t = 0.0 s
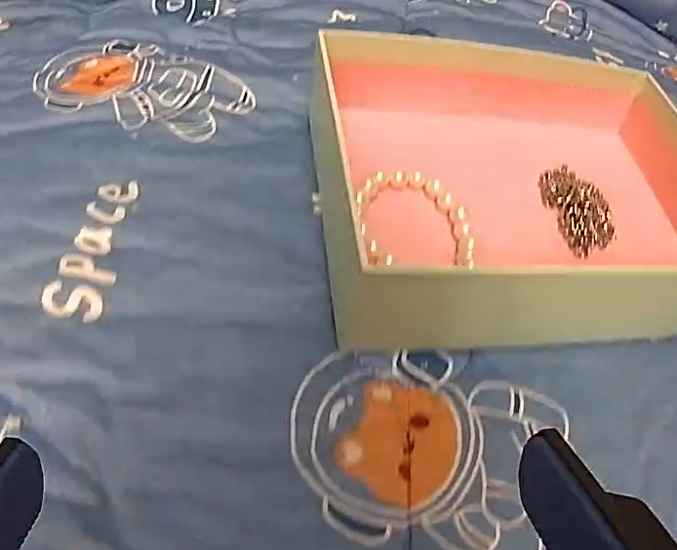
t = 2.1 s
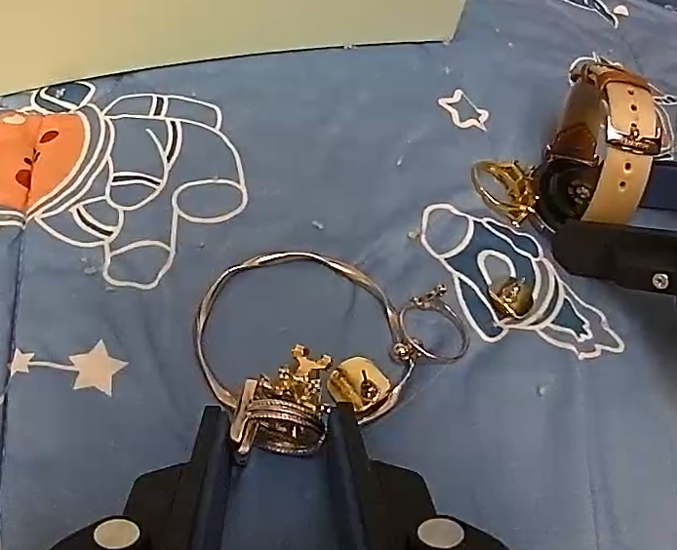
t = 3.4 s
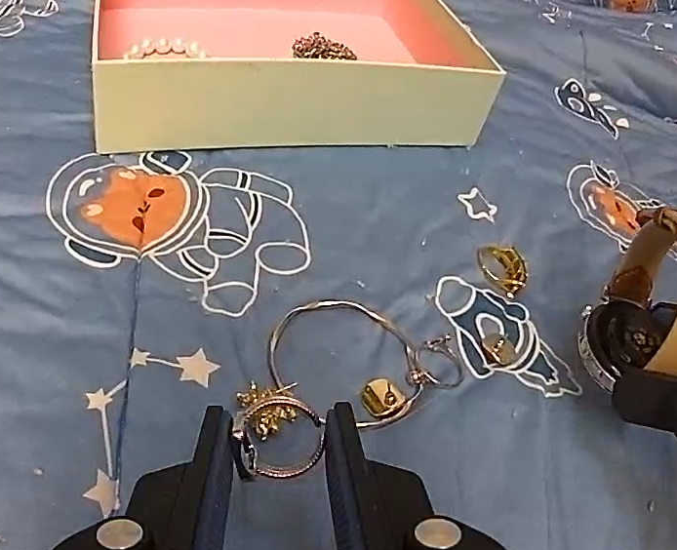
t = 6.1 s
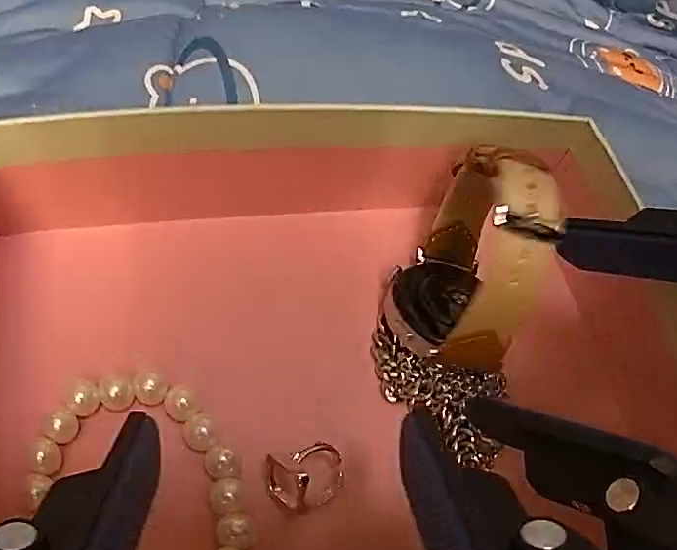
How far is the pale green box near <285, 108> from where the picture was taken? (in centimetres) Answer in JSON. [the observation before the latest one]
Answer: {"value_cm": 26.2}
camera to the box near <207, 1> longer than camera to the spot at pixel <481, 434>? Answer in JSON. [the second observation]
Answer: {"value": true}
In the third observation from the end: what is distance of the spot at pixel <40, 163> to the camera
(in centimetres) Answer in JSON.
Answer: {"value_cm": 16.5}
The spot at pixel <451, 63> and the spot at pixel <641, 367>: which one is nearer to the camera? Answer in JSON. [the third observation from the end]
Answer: {"value": "spot at pixel <641, 367>"}
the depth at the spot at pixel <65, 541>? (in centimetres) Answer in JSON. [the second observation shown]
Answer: {"value_cm": 7.3}
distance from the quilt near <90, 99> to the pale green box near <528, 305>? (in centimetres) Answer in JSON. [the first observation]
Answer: {"value_cm": 23.1}
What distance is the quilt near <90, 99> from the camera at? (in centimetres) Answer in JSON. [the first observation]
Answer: {"value_cm": 28.0}
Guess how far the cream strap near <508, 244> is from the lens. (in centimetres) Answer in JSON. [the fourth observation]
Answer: {"value_cm": 13.9}
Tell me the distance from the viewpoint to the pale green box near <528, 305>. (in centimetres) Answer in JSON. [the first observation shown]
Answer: {"value_cm": 20.7}
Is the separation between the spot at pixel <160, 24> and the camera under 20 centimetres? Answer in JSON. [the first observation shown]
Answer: {"value": false}
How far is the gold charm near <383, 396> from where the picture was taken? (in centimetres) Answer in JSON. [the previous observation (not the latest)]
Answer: {"value_cm": 19.6}
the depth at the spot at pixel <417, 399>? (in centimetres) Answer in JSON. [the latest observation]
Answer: {"value_cm": 16.9}
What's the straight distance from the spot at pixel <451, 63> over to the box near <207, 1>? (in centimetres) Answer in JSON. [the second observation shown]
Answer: {"value_cm": 10.3}
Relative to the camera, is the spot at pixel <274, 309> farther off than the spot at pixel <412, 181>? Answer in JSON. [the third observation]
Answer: {"value": false}
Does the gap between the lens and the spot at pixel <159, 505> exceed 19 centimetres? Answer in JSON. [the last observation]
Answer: {"value": false}
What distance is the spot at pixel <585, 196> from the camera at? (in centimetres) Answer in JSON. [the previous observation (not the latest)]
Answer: {"value_cm": 31.6}
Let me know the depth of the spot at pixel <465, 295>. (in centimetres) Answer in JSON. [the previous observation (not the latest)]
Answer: {"value_cm": 23.8}
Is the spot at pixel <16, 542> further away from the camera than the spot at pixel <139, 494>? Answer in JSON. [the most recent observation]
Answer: {"value": false}
